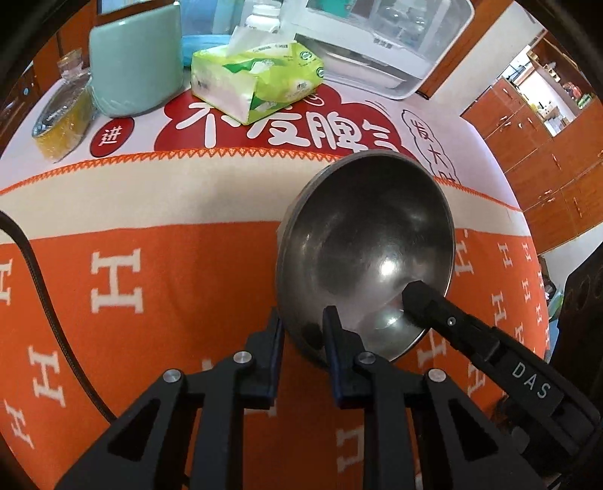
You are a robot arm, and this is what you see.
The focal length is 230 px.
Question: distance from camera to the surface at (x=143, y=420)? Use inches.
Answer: approximately 1.8 inches

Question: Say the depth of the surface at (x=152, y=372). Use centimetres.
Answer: approximately 11.5 centimetres

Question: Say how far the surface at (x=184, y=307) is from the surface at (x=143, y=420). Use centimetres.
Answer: approximately 9.8 centimetres

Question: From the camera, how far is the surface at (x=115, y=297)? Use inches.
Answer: approximately 4.8 inches

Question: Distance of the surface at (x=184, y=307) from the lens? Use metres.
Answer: approximately 0.137 metres

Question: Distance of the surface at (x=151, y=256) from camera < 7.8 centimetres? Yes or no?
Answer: no

